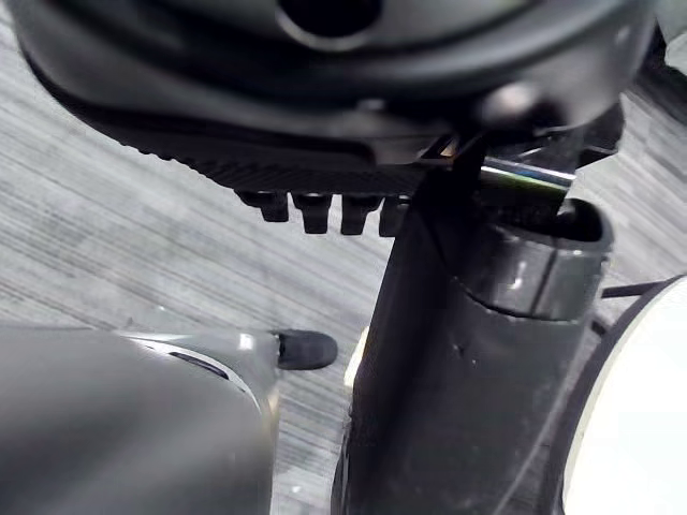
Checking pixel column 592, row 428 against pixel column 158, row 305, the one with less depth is pixel column 592, row 428.
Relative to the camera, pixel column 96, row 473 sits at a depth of 4.0 inches.
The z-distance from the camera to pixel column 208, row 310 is 21.4 inches.
